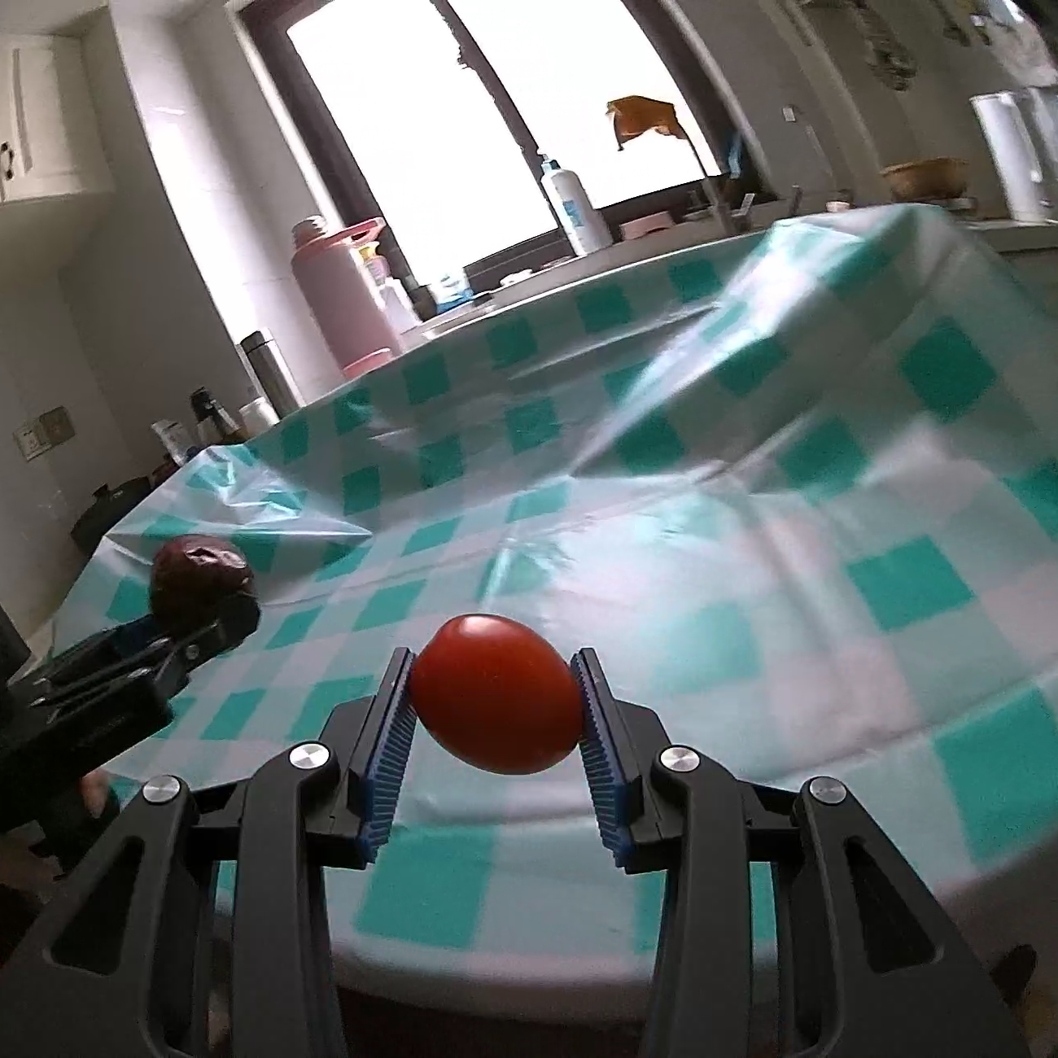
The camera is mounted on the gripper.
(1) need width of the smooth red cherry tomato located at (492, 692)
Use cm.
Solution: 4.0
